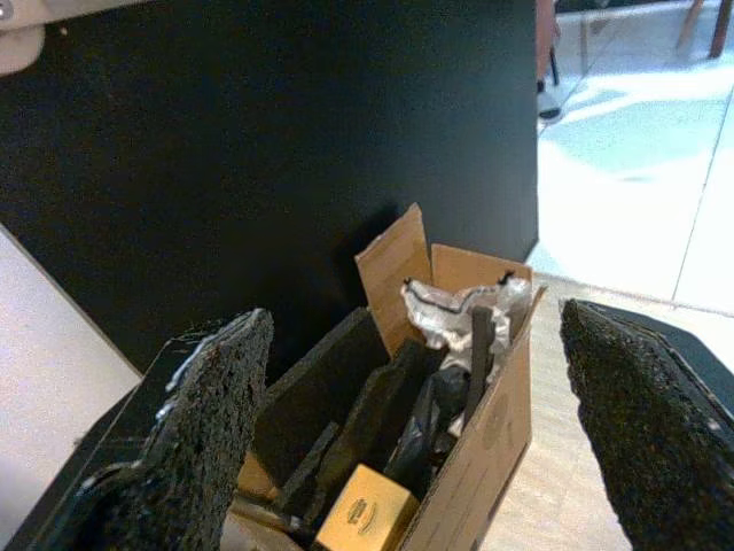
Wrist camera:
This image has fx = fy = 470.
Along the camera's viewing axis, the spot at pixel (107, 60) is 13.2 in out.
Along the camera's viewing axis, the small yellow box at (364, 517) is 20.3 in out.
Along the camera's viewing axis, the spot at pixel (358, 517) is 20.3 in out.
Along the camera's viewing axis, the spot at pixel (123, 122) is 14.0 in out.
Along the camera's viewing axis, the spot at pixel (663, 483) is 2.8 in out.
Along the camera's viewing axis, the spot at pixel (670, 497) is 2.7 in out.
